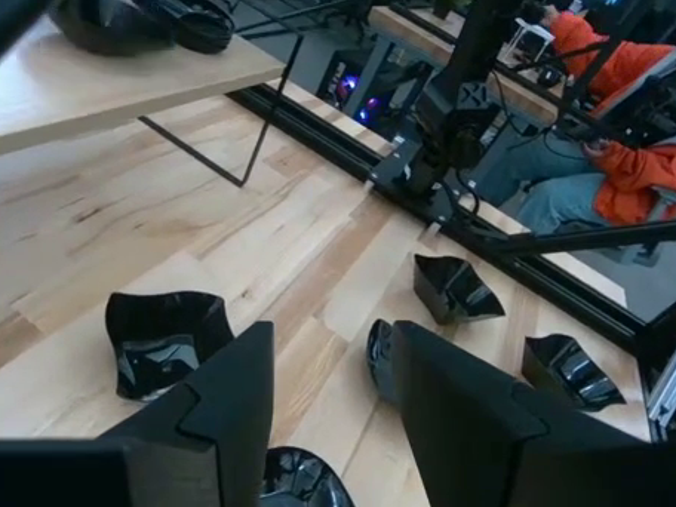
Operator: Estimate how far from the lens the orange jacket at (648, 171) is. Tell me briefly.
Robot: It's about 72.4 inches away.
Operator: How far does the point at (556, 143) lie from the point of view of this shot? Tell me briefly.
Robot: 78.2 inches from the camera.
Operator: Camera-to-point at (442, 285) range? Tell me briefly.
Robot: 21.1 inches or so.
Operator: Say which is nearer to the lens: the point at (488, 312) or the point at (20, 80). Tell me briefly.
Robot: That would be the point at (20, 80).
